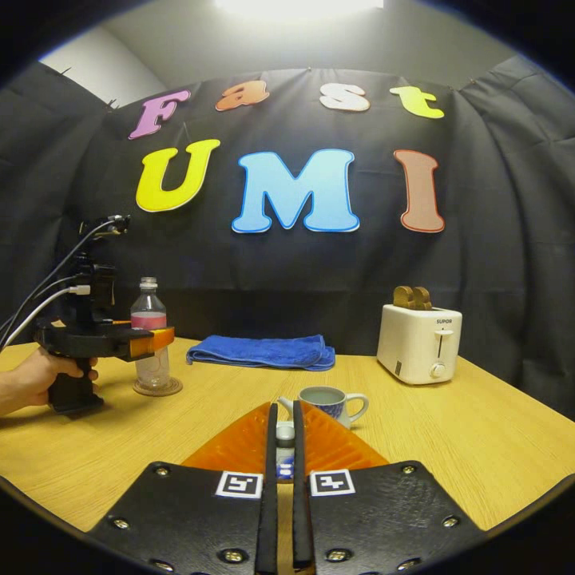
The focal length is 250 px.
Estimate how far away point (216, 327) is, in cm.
75.1
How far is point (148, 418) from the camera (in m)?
0.287
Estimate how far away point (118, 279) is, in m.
0.730
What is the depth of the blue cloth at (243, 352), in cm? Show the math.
True span ≈ 36.7 cm
Edges: (187, 352), (334, 352)
Span in the image = 334 − 187 = 147 px
Distance = focal length × true span / span in the image = 250 × 36.7 / 147 = 62.4 cm
